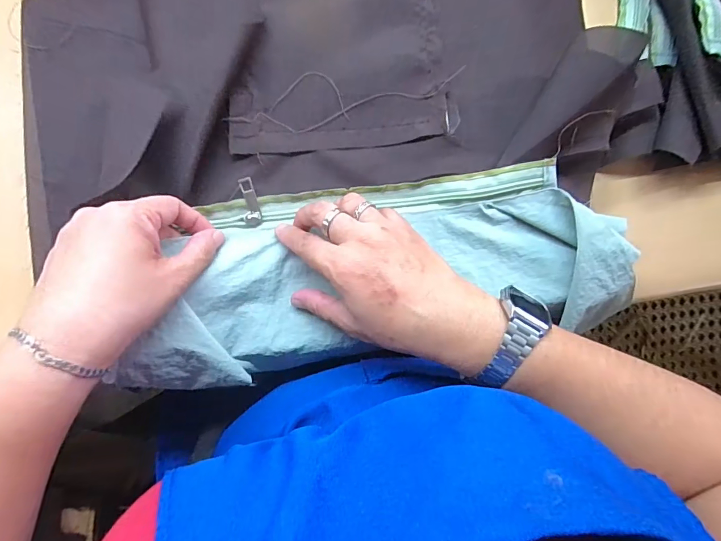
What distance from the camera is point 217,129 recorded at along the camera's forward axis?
303 millimetres

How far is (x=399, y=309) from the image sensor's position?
24.5cm

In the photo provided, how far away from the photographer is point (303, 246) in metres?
0.277

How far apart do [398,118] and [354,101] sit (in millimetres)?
38

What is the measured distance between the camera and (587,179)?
33.2 cm

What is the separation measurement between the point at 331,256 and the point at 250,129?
13.1cm

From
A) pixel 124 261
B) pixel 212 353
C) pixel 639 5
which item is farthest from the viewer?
pixel 639 5

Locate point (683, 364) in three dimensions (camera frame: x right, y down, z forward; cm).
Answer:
(62.8, 18.2, 76.7)

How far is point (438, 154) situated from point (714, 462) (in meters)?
0.267

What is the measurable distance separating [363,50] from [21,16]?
0.261m

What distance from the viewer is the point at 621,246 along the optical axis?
310 millimetres

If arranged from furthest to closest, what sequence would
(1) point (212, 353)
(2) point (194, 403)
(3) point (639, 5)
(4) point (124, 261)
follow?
1. (2) point (194, 403)
2. (3) point (639, 5)
3. (1) point (212, 353)
4. (4) point (124, 261)

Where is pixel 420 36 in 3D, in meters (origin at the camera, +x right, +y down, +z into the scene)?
(0.049, -0.191, 0.322)

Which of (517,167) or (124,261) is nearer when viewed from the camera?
(124,261)

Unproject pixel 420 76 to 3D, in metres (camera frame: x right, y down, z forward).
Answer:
(0.049, -0.158, 0.322)

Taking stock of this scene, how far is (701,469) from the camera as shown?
8.82 inches

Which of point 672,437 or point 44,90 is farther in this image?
point 44,90

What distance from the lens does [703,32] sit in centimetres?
32.1

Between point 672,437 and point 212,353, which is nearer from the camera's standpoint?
point 672,437

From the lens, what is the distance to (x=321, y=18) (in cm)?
31.2

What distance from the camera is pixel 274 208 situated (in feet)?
1.028

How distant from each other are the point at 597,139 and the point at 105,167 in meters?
0.369

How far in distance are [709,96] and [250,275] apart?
398 mm
